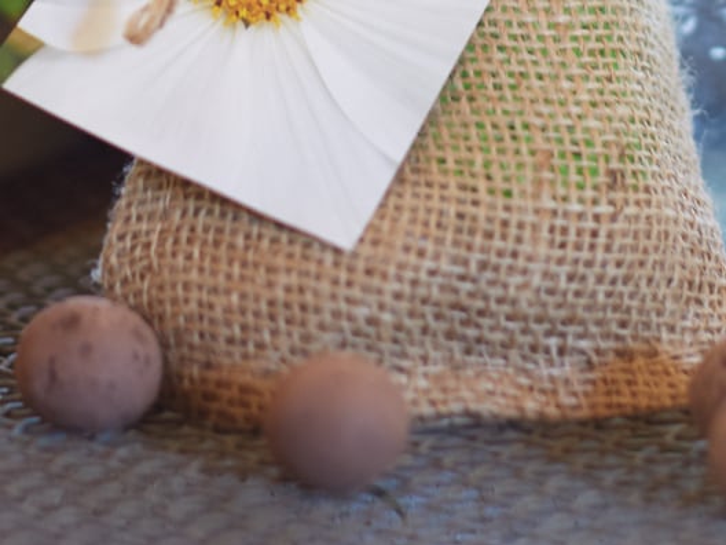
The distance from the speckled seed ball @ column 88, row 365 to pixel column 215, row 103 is 4.3 centimetres.
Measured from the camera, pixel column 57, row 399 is 29.4 centimetres away.
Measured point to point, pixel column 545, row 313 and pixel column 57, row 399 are 7.2 centimetres apart.
